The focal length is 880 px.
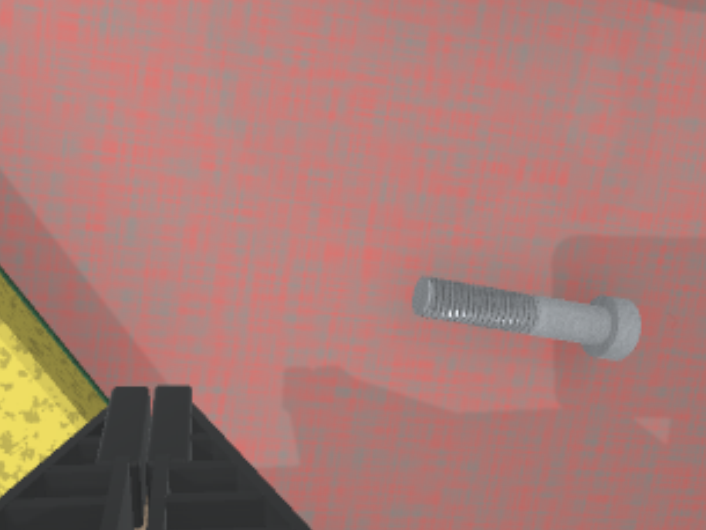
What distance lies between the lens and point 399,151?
0.694 ft

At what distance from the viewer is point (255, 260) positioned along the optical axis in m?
0.206

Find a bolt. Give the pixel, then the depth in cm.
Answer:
(533, 315), 21.6 cm

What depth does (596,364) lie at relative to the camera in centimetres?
23.8

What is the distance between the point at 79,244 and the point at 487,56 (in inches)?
4.09

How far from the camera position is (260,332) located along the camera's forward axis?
20.9 centimetres

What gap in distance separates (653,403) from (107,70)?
165 millimetres

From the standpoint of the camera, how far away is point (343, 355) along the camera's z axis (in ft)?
0.710

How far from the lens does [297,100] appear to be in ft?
0.663

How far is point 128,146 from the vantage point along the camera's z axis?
19.2 cm

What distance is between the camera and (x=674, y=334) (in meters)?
0.243

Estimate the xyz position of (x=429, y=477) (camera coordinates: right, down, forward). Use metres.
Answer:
(0.019, 0.055, 0.229)

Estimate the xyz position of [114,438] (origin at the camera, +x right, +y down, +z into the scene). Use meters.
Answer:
(-0.033, 0.024, 0.119)
